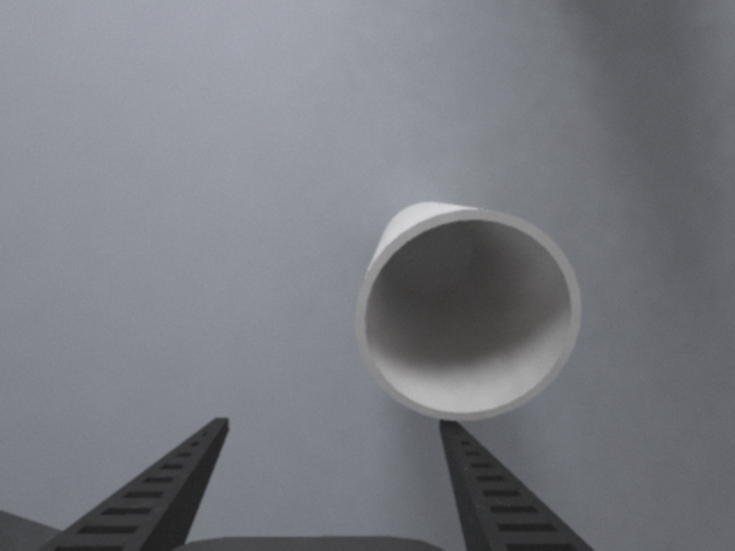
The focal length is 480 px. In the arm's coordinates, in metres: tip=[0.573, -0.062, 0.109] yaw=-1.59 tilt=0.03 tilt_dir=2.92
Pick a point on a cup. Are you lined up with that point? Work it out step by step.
Cup: at (465, 312)
Where the gripper would land: (344, 329)
Error right in the picture: about 0.056 m
Error up in the picture: about 0.021 m
Picture right, in the arm's axes = (cos(yaw), sin(yaw)) = (cos(-1.59), sin(-1.59)) = (-0.019, -1.000)
Picture up, in the arm's axes = (-sin(yaw), cos(yaw)) = (1.000, -0.019)
Move = error right * picture right + error up * picture up = 0.056 * (-0.019, -1.000) + 0.021 * (1.000, -0.019) = (0.020, -0.056) m
Target = tip + move = (0.573, -0.062) + (0.020, -0.056) = (0.593, -0.118) m
Length of the move = sqrt(0.020^2 + (-0.056)^2) = 0.059 m
Lined up (within 0.02 m)? 0.059 >= 0.02, so no
